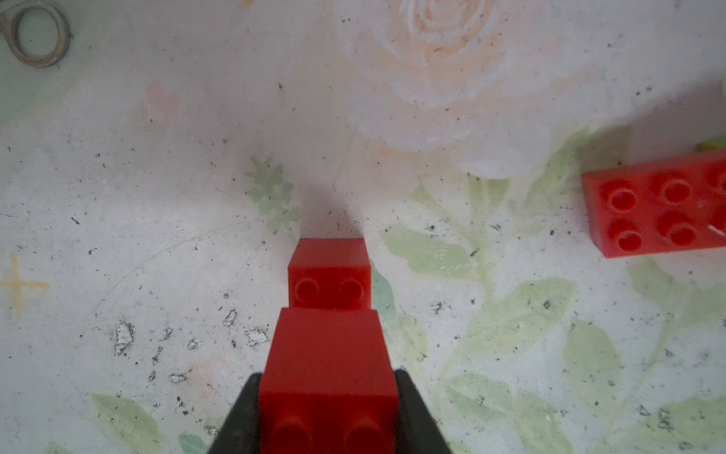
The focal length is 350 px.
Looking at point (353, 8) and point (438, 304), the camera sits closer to point (353, 8).
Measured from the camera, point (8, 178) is 15.4 centimeters away.
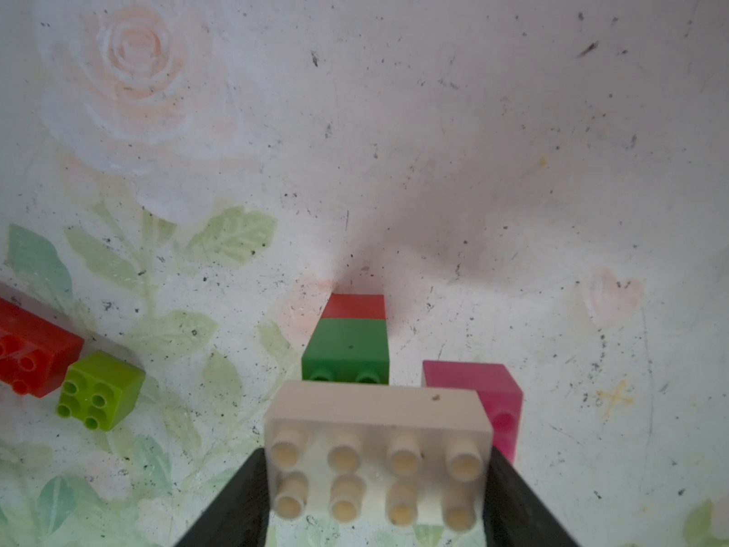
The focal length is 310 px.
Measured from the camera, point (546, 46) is 15.2 centimeters away.
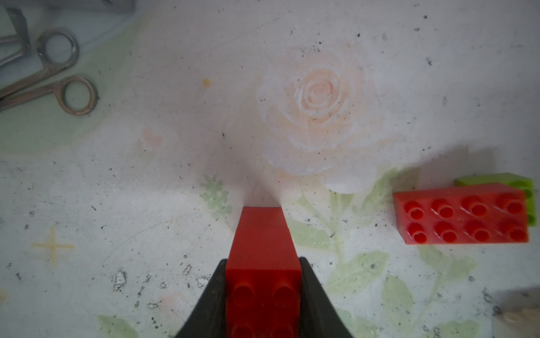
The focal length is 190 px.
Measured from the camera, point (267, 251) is 8.7 centimeters away.
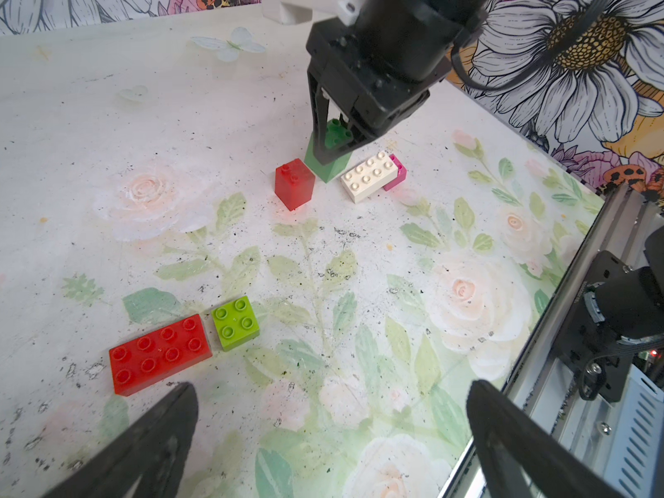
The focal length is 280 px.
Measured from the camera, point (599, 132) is 48.6 centimeters away.
